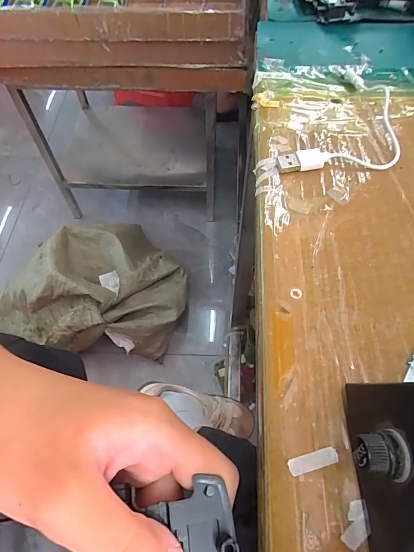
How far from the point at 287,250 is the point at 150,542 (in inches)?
5.65

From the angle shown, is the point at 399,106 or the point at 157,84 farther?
the point at 157,84

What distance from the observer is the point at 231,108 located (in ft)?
4.50

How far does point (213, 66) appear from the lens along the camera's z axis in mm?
721

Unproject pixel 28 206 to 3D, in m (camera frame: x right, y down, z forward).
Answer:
(-0.659, -0.257, 1.274)

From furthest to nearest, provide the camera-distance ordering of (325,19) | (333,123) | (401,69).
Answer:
1. (325,19)
2. (401,69)
3. (333,123)

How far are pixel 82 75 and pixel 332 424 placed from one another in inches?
33.30

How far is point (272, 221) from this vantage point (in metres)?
0.20

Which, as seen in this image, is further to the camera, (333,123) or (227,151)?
(227,151)

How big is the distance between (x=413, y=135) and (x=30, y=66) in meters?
0.78

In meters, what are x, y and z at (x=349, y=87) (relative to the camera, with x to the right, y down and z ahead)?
(0.111, -0.146, 0.268)

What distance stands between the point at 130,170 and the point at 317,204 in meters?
1.14

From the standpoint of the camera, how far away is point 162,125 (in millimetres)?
1455

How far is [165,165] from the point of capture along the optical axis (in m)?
1.21

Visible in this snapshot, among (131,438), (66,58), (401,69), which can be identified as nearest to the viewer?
(131,438)

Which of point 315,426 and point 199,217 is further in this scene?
point 199,217

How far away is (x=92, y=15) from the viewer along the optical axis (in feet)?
2.09

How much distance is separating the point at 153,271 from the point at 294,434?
32.24 inches

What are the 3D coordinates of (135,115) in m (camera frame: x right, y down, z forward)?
(-0.283, -0.639, 1.377)

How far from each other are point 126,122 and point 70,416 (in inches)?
56.44

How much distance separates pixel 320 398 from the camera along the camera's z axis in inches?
6.06

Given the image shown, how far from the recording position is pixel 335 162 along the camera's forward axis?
0.23 meters

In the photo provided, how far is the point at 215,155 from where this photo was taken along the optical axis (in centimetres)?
142.5
